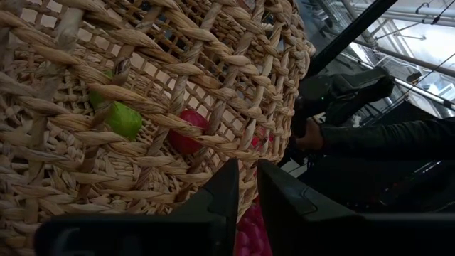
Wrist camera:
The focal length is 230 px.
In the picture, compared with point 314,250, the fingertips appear higher.
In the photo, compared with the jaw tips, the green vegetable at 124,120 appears higher.
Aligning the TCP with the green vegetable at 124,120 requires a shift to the left.
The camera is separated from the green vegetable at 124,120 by 26 centimeters.
